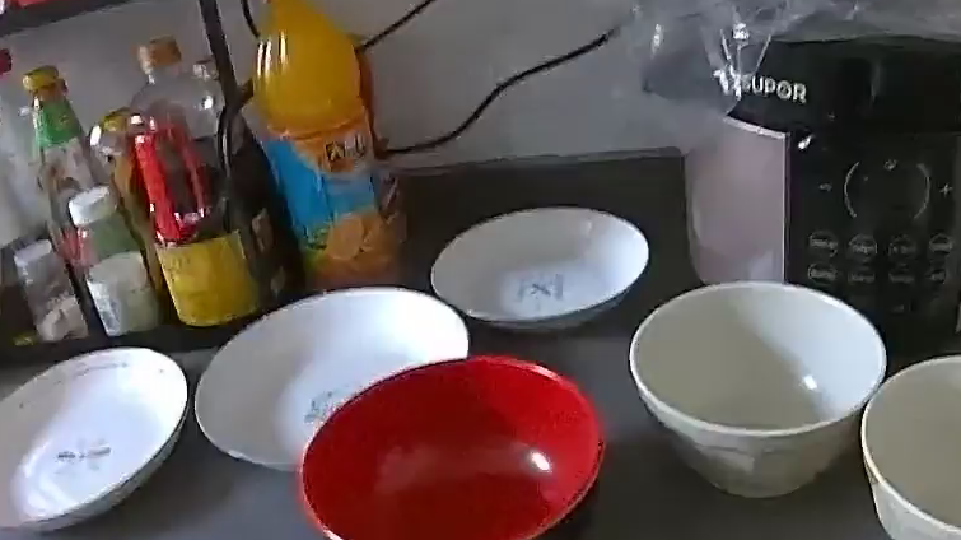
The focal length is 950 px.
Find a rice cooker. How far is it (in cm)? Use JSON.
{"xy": [867, 166], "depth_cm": 53.9}
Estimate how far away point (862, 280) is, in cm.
58.9
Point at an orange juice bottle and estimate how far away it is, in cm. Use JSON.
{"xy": [308, 68], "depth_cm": 65.6}
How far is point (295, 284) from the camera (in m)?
0.78
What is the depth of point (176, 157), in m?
0.68
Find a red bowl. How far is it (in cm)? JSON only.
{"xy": [463, 459], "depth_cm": 57.9}
